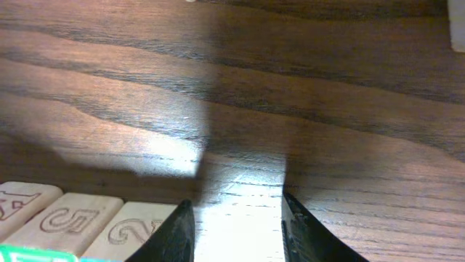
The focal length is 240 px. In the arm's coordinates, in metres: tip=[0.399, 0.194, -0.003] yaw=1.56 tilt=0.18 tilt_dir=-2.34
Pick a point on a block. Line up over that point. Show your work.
Block: at (26, 197)
Going straight down, the gripper lands at: (231, 208)
Gap right in the picture: about -0.088 m
Gap up in the picture: about 0.002 m
Picture right, in the arm's axes = (cos(yaw), sin(yaw)) = (cos(1.56), sin(1.56)) = (0.011, 1.000)
Picture up, in the arm's axes = (-sin(yaw), cos(yaw)) = (-1.000, 0.011)
Move = gap right * picture right + gap up * picture up = -0.088 * (0.011, 1.000) + 0.002 * (-1.000, 0.011) = (-0.003, -0.088) m
Target = tip + move = (0.399, 0.194) + (-0.003, -0.088) = (0.396, 0.106) m
Distance to move = sqrt((-0.003)^2 + (-0.088)^2) = 0.088 m
Lined up before moving (within 0.02 m)? 0.088 >= 0.02, so no
